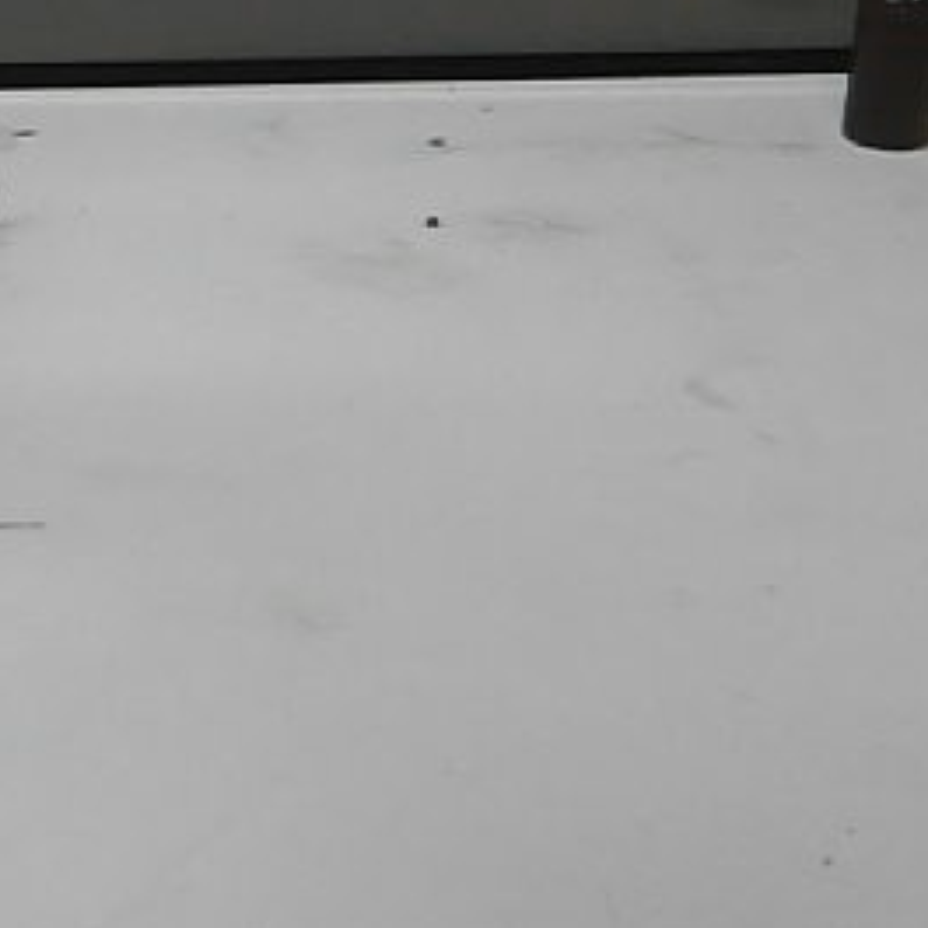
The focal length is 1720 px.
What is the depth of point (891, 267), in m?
0.52
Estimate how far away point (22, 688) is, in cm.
35.3
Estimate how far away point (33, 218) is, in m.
0.56
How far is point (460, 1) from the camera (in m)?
0.66
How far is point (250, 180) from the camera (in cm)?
58.3
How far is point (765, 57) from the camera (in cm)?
66.3
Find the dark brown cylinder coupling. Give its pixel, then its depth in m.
(901, 29), 0.574 m
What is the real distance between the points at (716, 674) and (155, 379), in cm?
17.6
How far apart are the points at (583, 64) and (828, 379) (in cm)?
23.4
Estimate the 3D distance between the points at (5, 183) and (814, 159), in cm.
27.5
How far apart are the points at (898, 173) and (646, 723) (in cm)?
29.2
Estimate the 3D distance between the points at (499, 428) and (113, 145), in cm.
22.4
